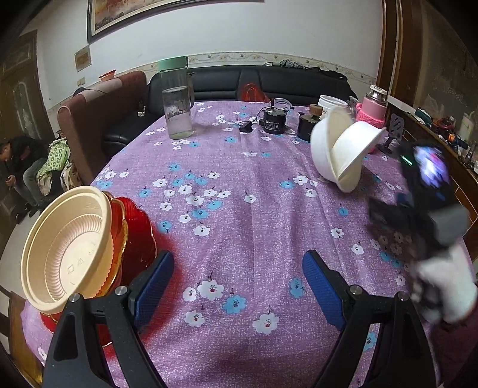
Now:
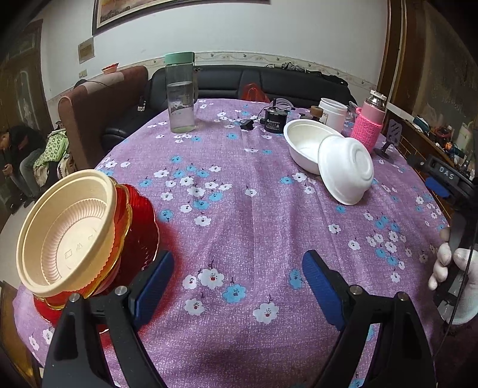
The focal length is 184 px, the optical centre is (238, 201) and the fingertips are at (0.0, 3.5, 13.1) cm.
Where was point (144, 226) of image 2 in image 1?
[141, 240]
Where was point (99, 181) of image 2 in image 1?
[94, 197]
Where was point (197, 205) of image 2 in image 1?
[196, 214]
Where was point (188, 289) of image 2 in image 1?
[188, 301]
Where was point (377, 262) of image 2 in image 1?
[381, 266]
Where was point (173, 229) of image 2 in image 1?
[172, 241]
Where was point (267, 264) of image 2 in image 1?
[267, 274]
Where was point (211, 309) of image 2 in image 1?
[211, 320]
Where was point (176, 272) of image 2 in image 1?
[176, 283]
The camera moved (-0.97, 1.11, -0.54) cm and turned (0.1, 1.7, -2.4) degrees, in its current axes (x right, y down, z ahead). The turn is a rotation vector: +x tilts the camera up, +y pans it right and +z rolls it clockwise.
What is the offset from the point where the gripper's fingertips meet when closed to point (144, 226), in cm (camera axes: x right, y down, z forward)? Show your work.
In image 1: (141, 240)
Lens distortion: too large to triangulate
Estimated depth ≈ 16.0 cm
Right of the camera ≈ -9.1 cm
Down from the camera ≈ 2.5 cm
Offset = (right, down, depth) - fingertips = (-9.1, 2.5, 16.0) - (0.0, 3.5, 13.1) = (-9.1, -1.0, 2.9) cm
Would the fingertips close on that exact spot? no
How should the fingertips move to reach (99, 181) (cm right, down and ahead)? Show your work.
In image 1: (94, 197)
Lens distortion: too large to triangulate
Estimated depth ≈ 14.8 cm
Right of the camera ≈ -14.3 cm
Down from the camera ≈ -2.0 cm
Offset = (right, down, depth) - fingertips = (-14.3, -2.0, 14.8) - (0.0, 3.5, 13.1) = (-14.3, -5.5, 1.7) cm
Would the fingertips close on that exact spot? no
